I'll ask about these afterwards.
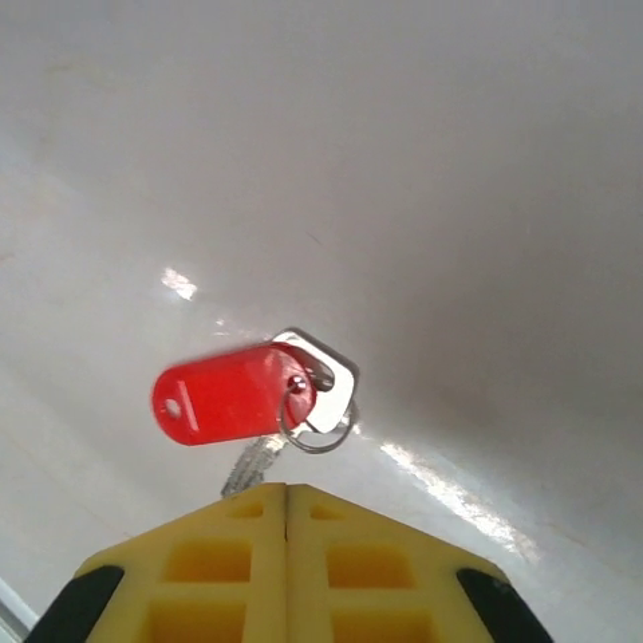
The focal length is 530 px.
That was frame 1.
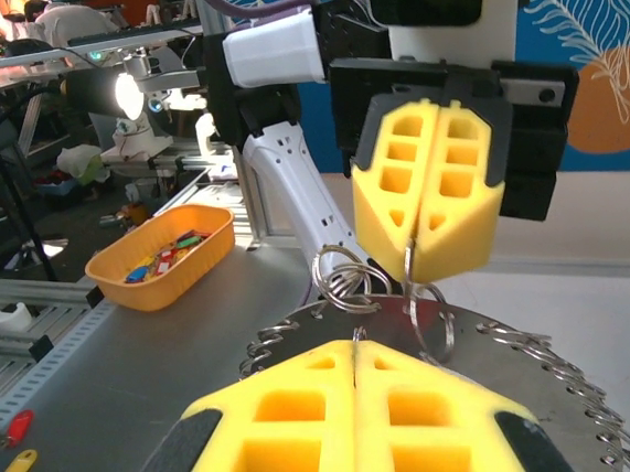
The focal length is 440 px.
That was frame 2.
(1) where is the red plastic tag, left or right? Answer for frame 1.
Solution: Left
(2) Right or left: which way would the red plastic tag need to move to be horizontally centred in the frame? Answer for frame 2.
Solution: Right
